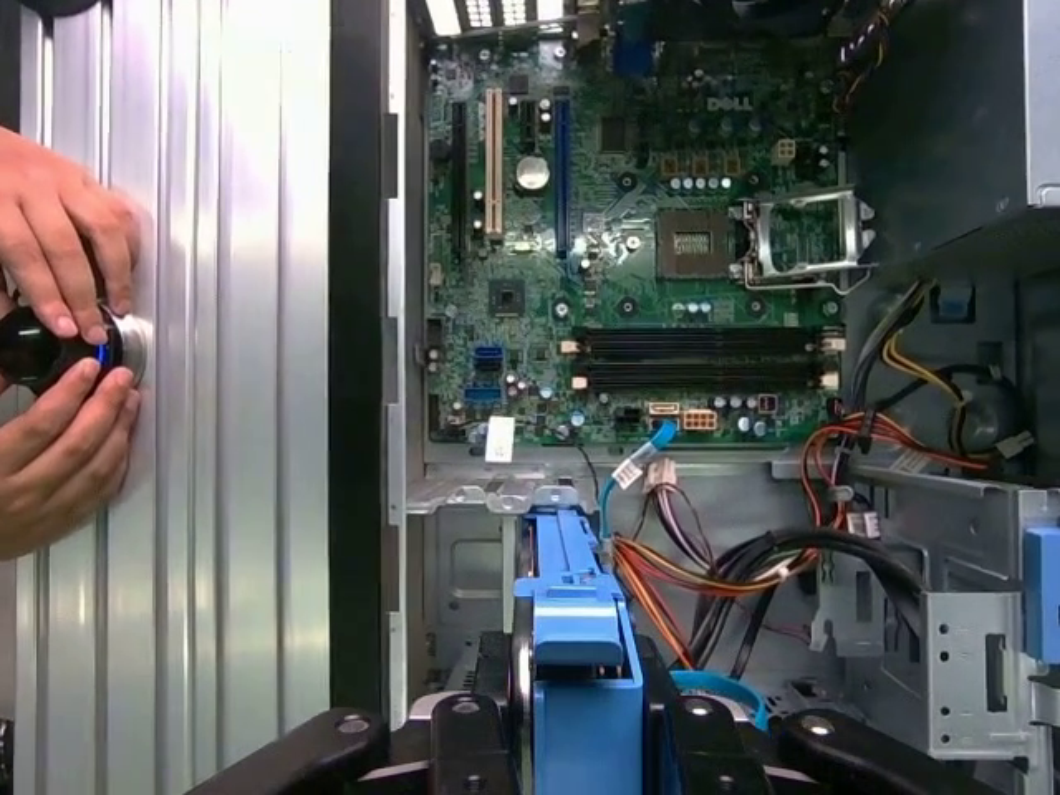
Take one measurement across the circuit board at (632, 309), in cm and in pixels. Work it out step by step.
True size: about 21.8 cm
Endpoints: (632, 439), (634, 76)
Apparent size = sqrt((634 - 632)^2 + (439 - 76)^2) = 363 px
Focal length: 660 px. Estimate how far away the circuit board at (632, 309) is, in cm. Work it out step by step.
Distance from the camera = focal length * true size / apparent size = 660 * 21.8 / 363 = 39.6 cm
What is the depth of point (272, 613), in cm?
41.2
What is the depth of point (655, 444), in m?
0.339
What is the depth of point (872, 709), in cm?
35.1
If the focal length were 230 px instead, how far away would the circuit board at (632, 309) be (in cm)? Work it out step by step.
Distance from the camera = focal length * true size / apparent size = 230 * 21.8 / 363 = 13.8 cm
